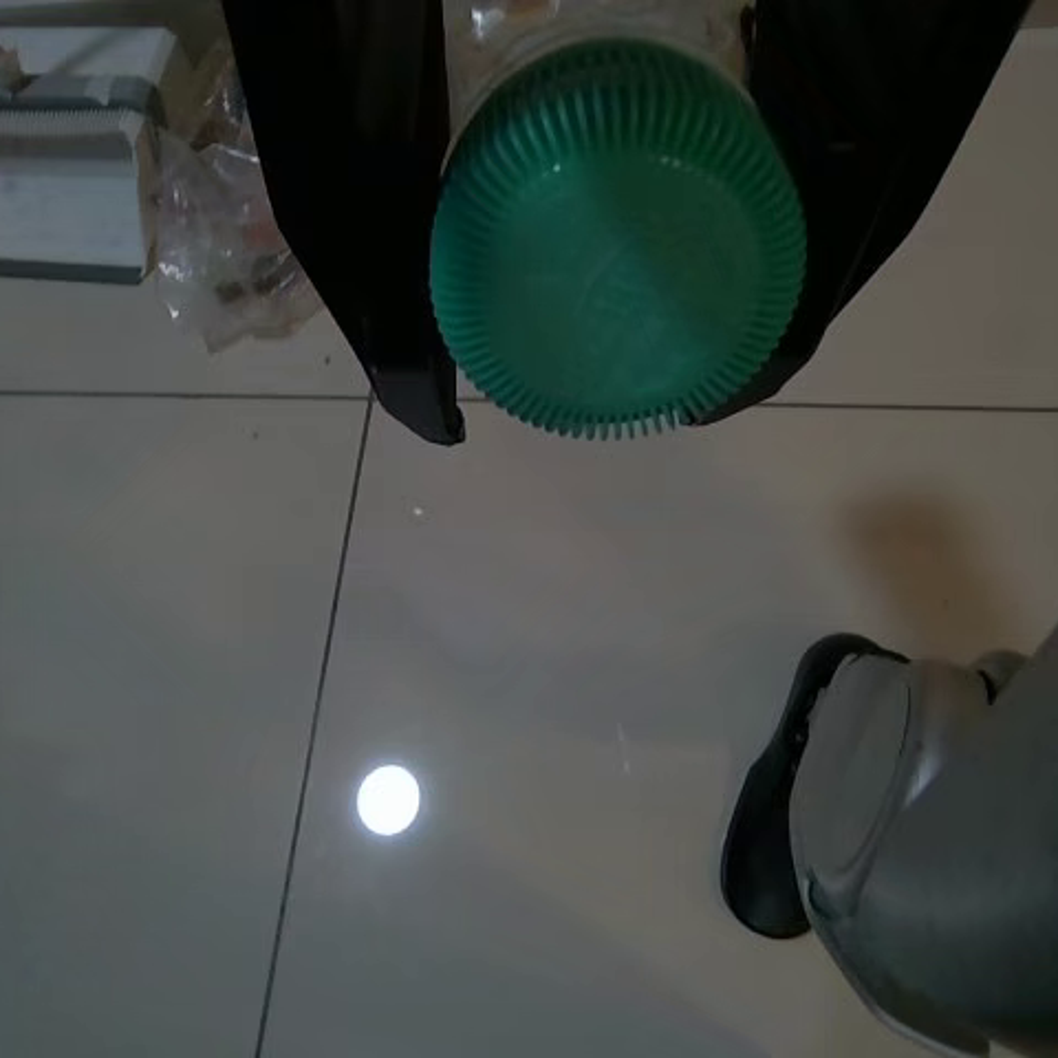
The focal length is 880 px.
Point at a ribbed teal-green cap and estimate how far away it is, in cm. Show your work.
Pixel: (618, 243)
Opposite edges: (433, 238), (803, 238)
Span in pixels = 803 - 433 = 370 px
True span ≈ 2.9 cm
Depth = focal length × true span / span in pixels = 880 × 2.9 / 370 = 6.9 cm
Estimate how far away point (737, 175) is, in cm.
6.5
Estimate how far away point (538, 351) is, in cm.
7.3
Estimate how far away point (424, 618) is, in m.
0.619
